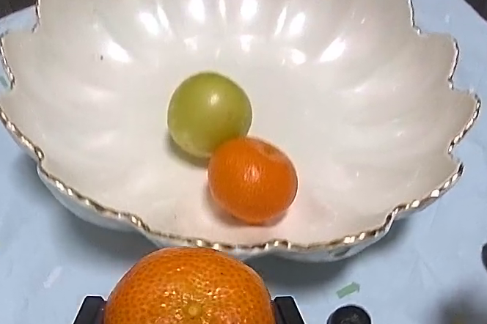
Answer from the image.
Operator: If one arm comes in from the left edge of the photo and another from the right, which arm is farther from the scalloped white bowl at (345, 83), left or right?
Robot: left
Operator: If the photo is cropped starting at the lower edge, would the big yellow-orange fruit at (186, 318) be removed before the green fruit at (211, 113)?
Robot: yes
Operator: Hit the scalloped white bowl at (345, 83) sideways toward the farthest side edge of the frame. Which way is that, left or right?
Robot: left
